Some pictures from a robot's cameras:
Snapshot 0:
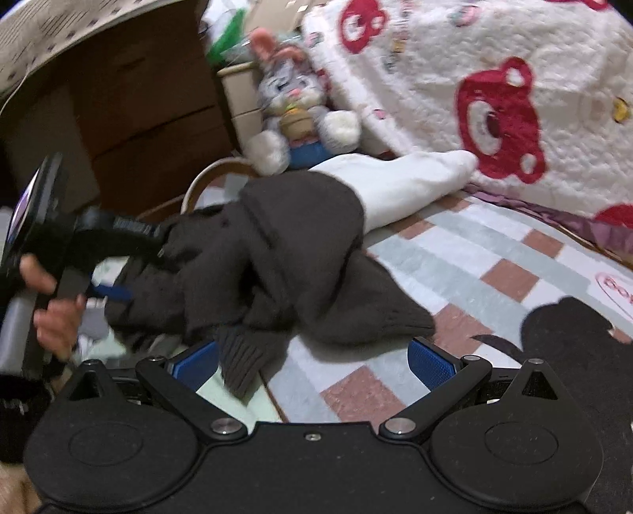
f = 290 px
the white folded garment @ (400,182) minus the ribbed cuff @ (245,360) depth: 0.150 m
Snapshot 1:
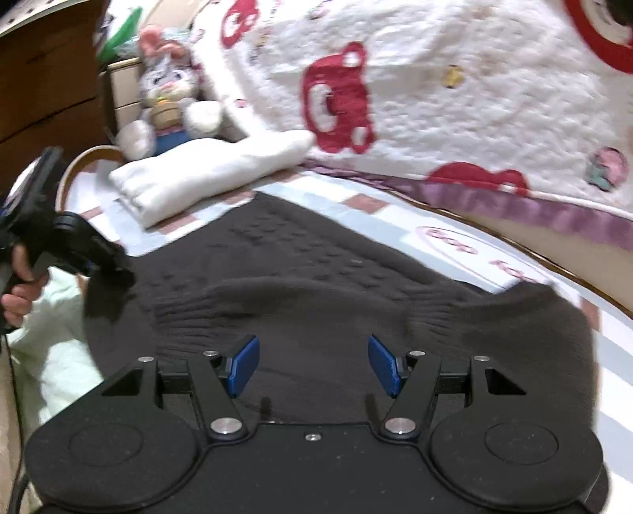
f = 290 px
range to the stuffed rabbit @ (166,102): 0.649 m
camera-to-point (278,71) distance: 0.623 m
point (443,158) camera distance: 0.454 m
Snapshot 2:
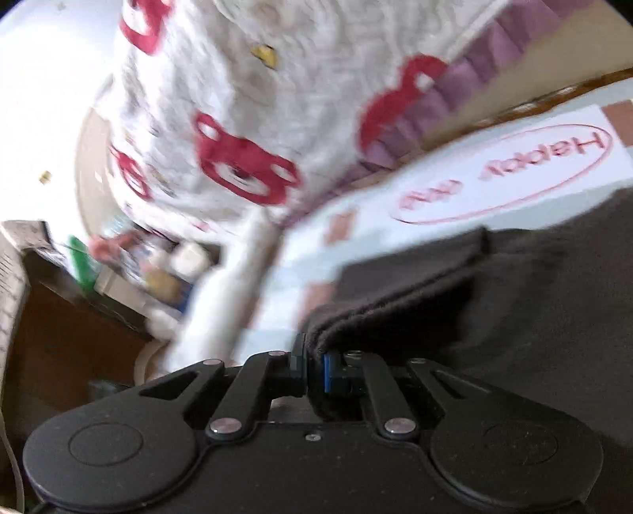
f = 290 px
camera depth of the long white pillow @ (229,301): 0.537 m
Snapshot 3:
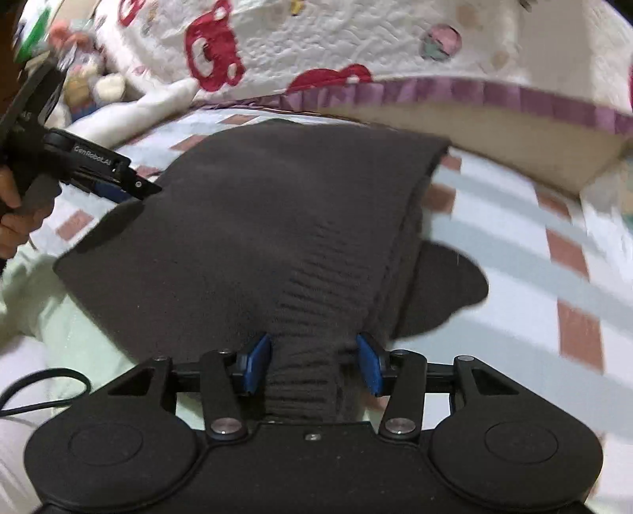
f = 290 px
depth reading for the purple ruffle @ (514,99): 0.325 m
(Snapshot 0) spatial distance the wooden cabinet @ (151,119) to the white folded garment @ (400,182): 0.558 m
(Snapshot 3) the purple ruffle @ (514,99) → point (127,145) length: 0.750 m
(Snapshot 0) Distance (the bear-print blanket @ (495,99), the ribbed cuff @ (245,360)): 0.599 m
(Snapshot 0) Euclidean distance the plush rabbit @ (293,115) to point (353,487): 0.784 m
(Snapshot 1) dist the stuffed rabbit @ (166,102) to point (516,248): 0.892 m
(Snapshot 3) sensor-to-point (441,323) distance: 0.213 m
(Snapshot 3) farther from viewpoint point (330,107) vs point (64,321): Point (330,107)
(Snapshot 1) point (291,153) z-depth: 0.567 m
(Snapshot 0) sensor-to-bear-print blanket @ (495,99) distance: 0.400 m
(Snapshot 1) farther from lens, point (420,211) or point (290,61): Point (290,61)
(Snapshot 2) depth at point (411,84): 0.291 m
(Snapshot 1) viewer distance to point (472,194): 0.446 m
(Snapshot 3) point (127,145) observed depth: 0.506 m
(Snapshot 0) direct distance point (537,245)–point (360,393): 0.370 m
